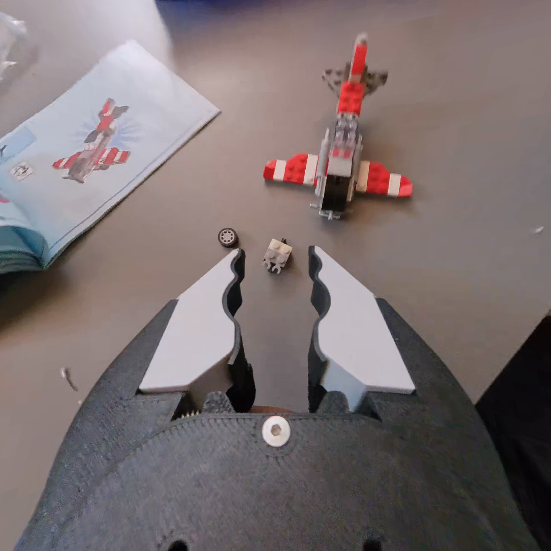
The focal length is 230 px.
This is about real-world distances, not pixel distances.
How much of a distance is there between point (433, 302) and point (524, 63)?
226 mm

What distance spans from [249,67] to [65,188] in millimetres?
195

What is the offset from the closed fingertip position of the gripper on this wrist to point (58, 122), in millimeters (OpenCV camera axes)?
(-198, -123, 58)

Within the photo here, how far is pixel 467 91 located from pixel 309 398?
280 mm

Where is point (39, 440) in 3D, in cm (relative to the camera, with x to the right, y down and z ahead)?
(-16.4, 11.5, 16.1)

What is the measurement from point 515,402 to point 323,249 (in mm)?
181

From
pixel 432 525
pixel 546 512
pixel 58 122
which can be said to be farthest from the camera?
pixel 58 122

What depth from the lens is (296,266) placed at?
0.175 m

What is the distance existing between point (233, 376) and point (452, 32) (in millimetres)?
333

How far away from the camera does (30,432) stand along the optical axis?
0.531 ft

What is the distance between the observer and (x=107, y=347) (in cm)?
17.1

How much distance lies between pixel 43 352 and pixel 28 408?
39mm

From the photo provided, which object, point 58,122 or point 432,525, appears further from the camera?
point 58,122

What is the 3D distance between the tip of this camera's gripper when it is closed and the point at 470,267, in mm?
142

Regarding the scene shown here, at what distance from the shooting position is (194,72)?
21.5cm

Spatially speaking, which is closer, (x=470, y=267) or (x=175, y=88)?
(x=470, y=267)

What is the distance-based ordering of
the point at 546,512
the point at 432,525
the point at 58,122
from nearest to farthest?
the point at 432,525
the point at 546,512
the point at 58,122

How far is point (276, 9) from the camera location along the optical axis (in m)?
0.224

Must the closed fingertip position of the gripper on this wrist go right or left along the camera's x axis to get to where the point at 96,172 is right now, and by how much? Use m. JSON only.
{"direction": "left", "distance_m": 0.154}

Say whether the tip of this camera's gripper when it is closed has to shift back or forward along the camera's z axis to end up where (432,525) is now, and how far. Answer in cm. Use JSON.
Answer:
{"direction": "back", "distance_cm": 11.4}

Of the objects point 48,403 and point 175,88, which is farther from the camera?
point 175,88

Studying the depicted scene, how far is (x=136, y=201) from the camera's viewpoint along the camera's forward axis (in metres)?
0.192

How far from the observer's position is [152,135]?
20.4cm

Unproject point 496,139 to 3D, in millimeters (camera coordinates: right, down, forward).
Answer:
(177, -110, 186)

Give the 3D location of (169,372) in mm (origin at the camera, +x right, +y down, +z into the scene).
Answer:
(-31, 28, 67)

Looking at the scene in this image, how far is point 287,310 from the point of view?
0.554 feet

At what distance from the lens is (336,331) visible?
0.079 meters
